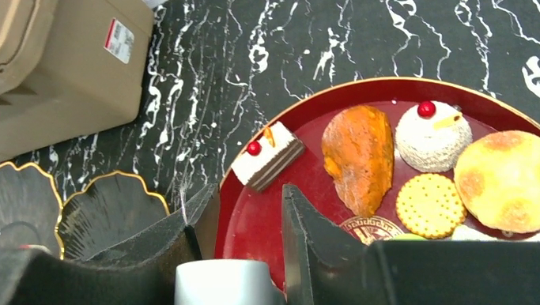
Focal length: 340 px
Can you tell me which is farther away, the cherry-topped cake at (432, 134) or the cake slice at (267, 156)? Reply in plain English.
When the cherry-topped cake at (432, 134) and the cake slice at (267, 156) are compared by camera distance, the farther is the cake slice.
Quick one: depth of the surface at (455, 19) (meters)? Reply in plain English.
Looking through the camera, the surface at (455, 19) is about 0.313 meters away.
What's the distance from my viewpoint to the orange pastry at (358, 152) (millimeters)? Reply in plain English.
Along the camera's viewing axis, the orange pastry at (358, 152) is 282 millimeters out.
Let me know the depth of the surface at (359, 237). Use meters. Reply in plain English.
The camera is separated from the surface at (359, 237) by 0.278 meters.
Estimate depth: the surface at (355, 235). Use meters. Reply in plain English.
The surface at (355, 235) has a depth from the camera of 0.280 meters.
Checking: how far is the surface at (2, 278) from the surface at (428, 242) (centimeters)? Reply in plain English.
The actual distance between the surface at (2, 278) and the surface at (428, 242) is close to 4.1 centimeters.
